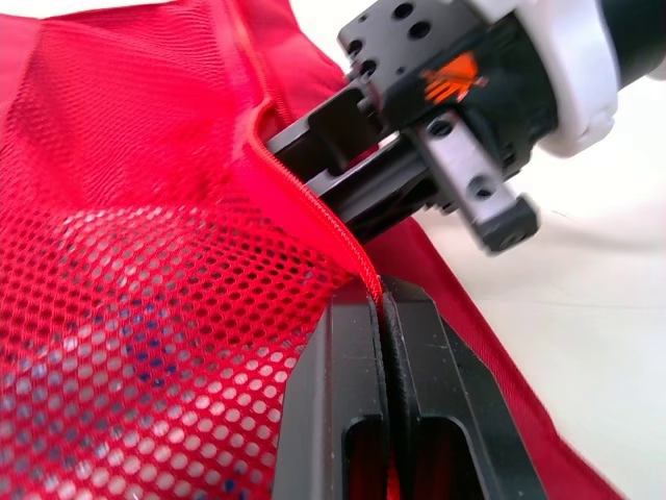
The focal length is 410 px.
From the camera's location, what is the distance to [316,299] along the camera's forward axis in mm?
105

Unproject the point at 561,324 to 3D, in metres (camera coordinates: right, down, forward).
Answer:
(0.079, 0.026, 0.141)

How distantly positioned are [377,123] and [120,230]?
0.282 feet

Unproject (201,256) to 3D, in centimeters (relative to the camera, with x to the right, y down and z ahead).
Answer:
(-3.8, 0.2, 11.8)

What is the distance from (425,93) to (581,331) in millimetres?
100

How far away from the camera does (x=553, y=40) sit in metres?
0.091

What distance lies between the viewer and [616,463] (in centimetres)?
11.6

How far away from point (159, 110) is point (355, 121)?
100mm

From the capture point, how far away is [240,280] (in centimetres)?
11.2

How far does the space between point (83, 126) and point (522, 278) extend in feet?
0.628

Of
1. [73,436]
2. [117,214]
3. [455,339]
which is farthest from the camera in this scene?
[117,214]

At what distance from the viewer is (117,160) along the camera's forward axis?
0.159 m

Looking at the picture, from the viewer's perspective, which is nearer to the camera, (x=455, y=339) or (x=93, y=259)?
(x=455, y=339)

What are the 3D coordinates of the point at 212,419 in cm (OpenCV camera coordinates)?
(-2.7, 3.8, 9.1)

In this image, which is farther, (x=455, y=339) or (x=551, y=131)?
(x=551, y=131)

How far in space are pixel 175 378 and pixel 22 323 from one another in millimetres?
49

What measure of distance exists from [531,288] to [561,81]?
7.8cm

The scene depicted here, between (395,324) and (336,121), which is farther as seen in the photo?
(336,121)

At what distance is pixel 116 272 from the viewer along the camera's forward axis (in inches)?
4.61

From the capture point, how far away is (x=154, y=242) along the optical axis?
12.3 centimetres

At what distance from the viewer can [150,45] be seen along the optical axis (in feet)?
0.624

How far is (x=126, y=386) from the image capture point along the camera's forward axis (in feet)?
0.319

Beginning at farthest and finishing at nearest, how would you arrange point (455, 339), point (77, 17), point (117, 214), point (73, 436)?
1. point (77, 17)
2. point (117, 214)
3. point (73, 436)
4. point (455, 339)
